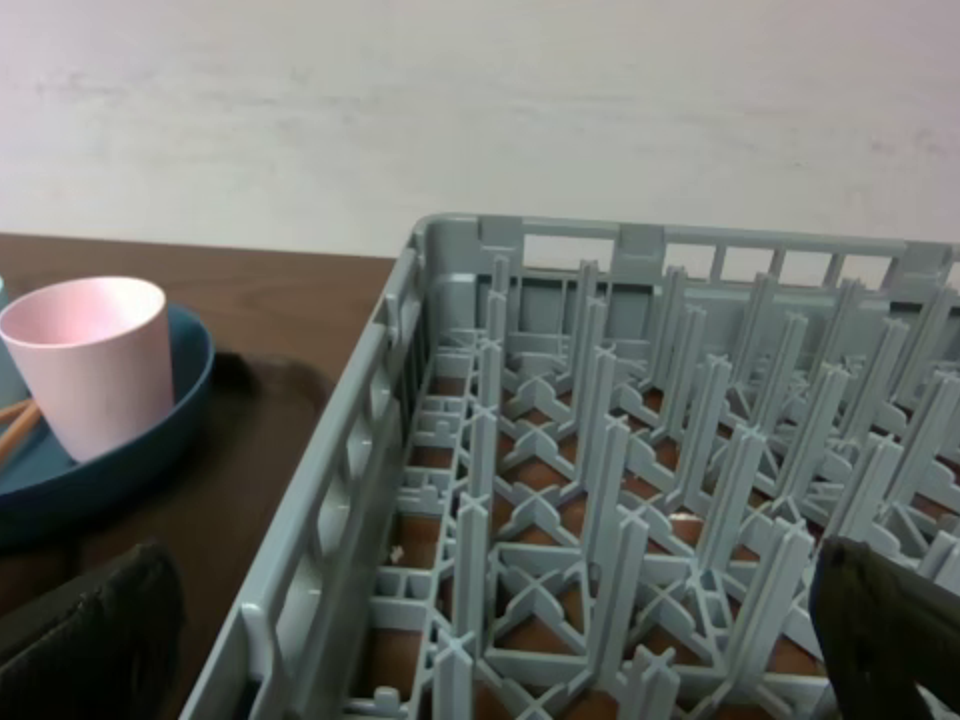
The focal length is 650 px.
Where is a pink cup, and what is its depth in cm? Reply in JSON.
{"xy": [117, 377], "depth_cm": 30.5}
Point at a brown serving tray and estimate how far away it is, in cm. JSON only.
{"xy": [205, 511], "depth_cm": 32.7}
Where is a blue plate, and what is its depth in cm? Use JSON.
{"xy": [45, 493], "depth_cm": 27.9}
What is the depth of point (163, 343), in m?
0.33
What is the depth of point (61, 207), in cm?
61.3
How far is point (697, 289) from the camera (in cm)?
41.6
